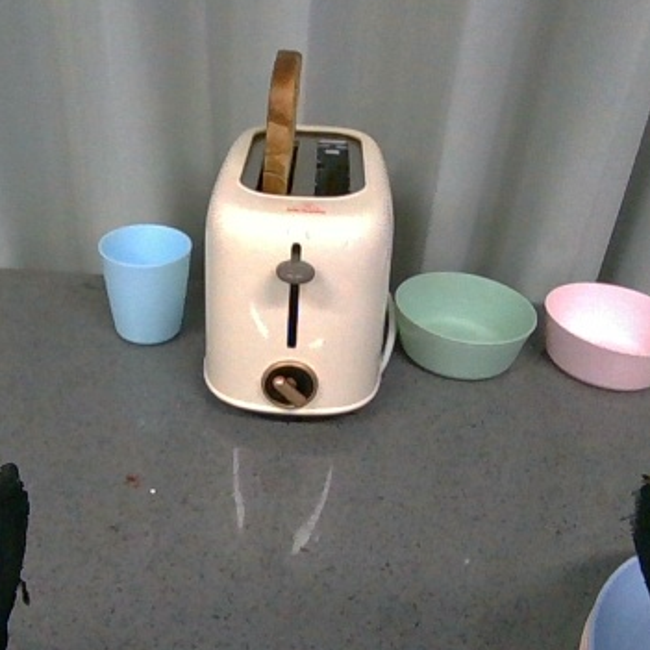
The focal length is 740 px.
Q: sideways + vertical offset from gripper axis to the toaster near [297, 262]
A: right 0.6 in; down 4.9 in
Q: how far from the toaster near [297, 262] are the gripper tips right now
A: roughly 14.8 in
